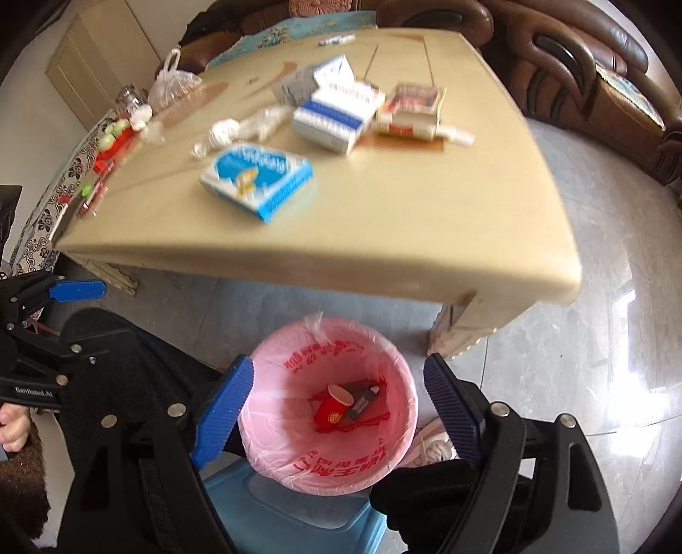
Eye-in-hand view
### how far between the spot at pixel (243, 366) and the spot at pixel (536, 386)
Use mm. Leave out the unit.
671

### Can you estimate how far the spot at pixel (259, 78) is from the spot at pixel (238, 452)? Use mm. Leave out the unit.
754

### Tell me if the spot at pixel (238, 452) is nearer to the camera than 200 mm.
no

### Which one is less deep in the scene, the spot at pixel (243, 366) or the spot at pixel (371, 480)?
spot at pixel (243, 366)

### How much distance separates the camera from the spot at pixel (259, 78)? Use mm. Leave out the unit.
390

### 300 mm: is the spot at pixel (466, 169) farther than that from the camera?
no

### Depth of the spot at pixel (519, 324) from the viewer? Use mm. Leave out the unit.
538

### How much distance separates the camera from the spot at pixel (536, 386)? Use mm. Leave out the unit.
468

